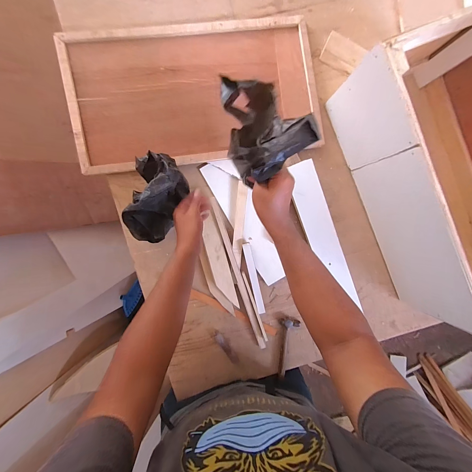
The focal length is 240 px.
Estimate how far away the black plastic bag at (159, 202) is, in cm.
51.9
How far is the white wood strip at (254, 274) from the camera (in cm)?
65.2
